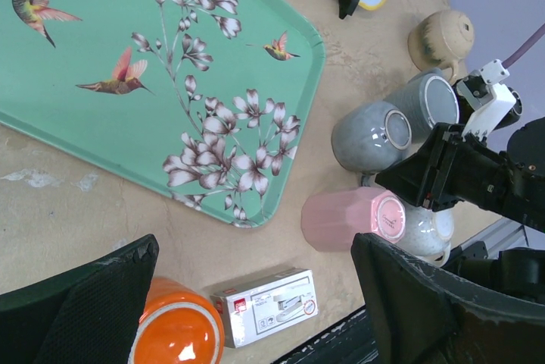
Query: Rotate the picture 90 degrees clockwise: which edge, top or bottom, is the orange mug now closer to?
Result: top
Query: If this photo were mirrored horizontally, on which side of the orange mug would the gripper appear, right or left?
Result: left
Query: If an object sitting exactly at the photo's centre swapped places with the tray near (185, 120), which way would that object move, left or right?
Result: left
